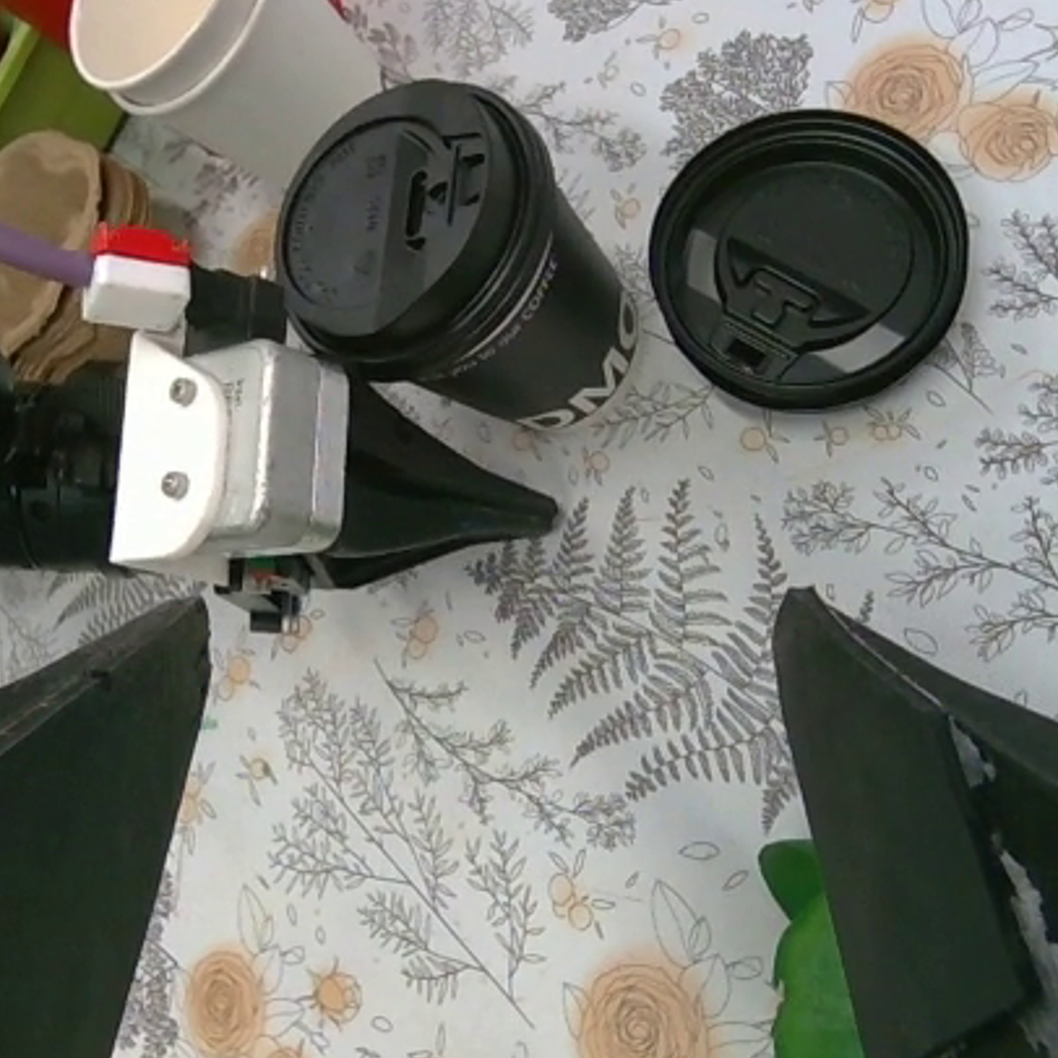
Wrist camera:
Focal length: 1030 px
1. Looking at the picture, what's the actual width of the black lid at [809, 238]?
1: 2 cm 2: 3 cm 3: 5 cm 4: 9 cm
4
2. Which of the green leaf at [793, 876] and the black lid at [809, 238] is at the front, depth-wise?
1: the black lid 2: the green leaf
2
